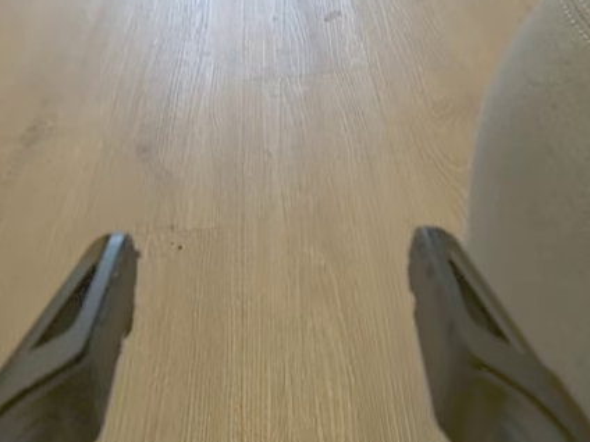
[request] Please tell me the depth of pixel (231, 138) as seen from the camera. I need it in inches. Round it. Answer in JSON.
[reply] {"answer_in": 35}
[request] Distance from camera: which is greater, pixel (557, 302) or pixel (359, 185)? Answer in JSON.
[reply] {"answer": "pixel (359, 185)"}
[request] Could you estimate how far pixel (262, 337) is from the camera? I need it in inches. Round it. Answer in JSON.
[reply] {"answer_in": 26}
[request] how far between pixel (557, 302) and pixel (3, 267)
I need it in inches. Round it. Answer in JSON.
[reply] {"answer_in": 23}
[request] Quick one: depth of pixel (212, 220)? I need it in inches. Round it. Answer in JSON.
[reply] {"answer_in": 31}
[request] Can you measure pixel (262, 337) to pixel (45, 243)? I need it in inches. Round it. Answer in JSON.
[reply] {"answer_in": 11}
